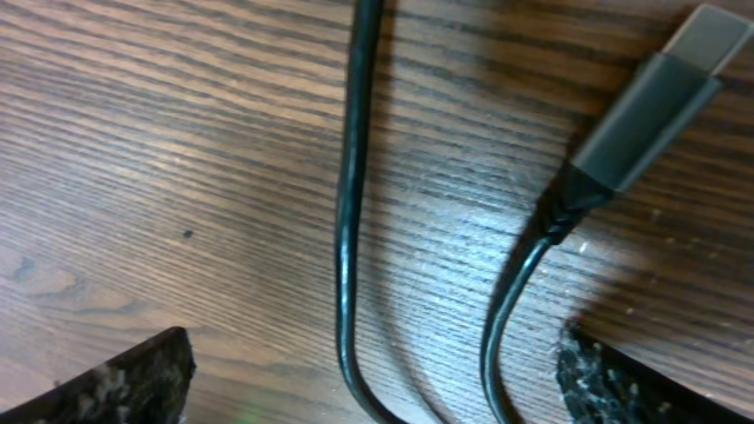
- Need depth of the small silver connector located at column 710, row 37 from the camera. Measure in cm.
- 5.6 centimetres
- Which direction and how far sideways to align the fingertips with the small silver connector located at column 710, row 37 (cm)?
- 5.0 centimetres right
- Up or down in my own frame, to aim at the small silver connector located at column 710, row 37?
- up
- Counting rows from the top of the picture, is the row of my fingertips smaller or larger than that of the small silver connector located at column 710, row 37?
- larger
